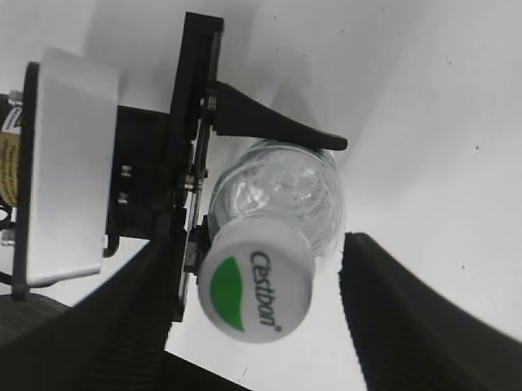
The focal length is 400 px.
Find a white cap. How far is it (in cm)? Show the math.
Position in the image: (256, 273)
Endpoints: (247, 341), (263, 218)
Size in pixels = √((263 - 247)² + (341 - 218)²) = 124 px
Physical size ≈ 3.3 cm
Depth = focal length · physical size / size in pixels = 400 · 3.3 / 124 = 10.6 cm
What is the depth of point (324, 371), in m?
0.307
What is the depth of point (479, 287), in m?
0.271
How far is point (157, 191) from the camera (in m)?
0.171
